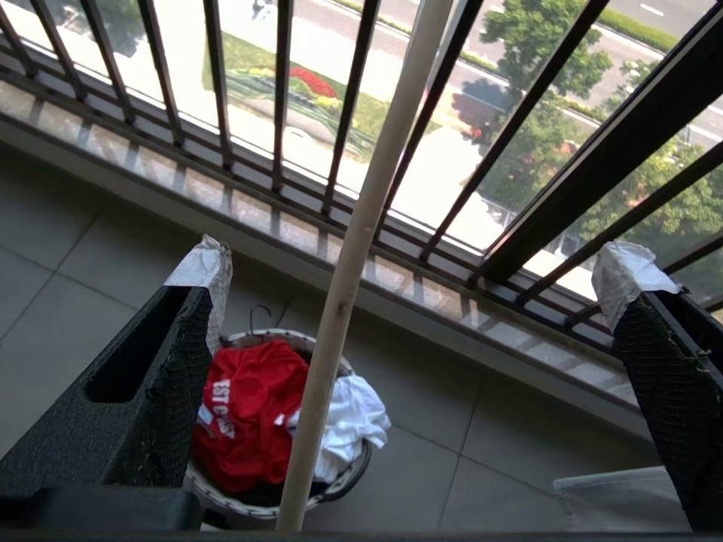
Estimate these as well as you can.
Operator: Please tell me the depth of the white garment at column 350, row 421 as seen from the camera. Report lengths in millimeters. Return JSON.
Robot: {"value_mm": 931}
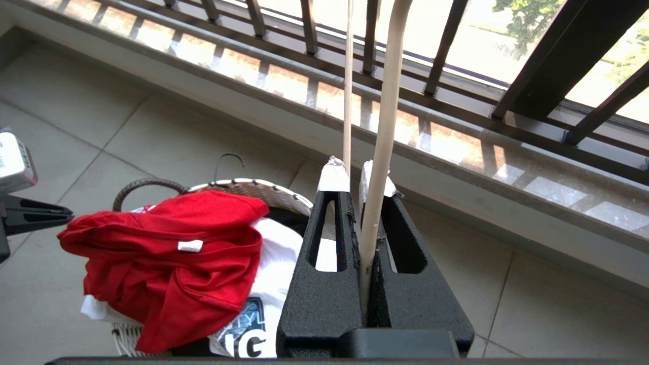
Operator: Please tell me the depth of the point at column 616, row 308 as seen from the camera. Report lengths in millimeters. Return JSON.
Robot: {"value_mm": 720}
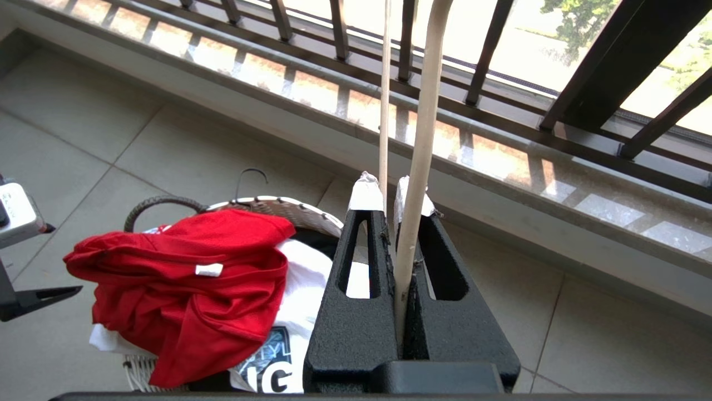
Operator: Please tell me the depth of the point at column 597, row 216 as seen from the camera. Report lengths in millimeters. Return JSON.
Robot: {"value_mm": 562}
